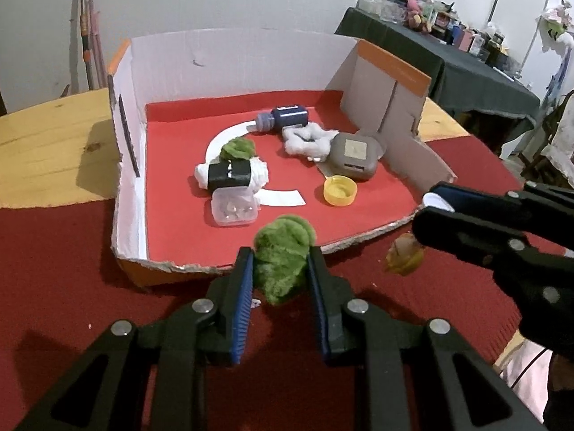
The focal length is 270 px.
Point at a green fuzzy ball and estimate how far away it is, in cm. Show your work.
Location: (282, 243)
Edge pixels: (284, 215), (284, 301)
Size in the image = 301 - 215 = 86 px
True size: about 3.7 cm
Depth = focal length * true size / size in the image = 270 * 3.7 / 86 = 11.6 cm
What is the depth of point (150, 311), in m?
0.16
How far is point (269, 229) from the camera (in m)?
0.11
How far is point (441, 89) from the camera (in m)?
0.76
